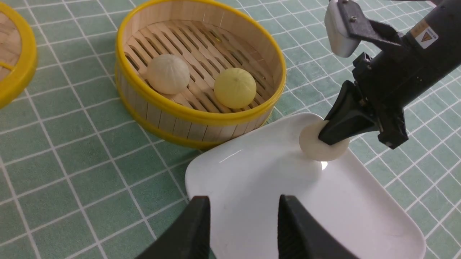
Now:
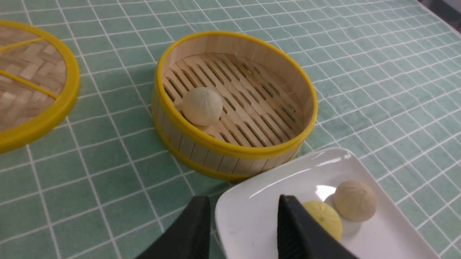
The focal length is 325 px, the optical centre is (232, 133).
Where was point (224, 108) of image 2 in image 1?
[191, 76]
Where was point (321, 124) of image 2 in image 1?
[292, 91]
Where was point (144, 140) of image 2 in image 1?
[110, 111]
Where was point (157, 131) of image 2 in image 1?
[123, 101]
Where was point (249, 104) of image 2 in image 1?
[217, 72]
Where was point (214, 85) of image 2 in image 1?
[180, 53]
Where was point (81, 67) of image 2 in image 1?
[38, 37]
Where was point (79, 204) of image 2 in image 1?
[43, 177]
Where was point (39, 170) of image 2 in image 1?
[0, 144]
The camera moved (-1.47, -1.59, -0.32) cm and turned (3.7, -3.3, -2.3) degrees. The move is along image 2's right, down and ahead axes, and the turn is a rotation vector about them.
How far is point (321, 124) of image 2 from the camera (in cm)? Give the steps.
In image 1: (292, 91)
Lens distortion: small
With the camera's turn undone = (292, 91) rotated by (-3.7, 3.3, 2.3) degrees = (312, 115)
Disparity in x = 312 - 321 = -9 px, too small to triangulate
Depth ≈ 52.0 cm
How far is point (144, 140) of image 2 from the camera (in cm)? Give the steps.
In image 1: (110, 111)
Lens distortion: small
With the camera's turn undone = (110, 111) rotated by (-3.7, 3.3, 2.3) degrees = (132, 128)
Disparity in x = 132 - 144 = -12 px
Pixels from centre = 132 - 232 = -100 px
Depth = (focal length * move right - pixels from centre * move ahead) / disparity = (325 * (-1.47) - (-100) * (-0.32)) / (-12) = (-477.75 - 32) / (-12) = -509.75 / (-12) = 42.5 cm
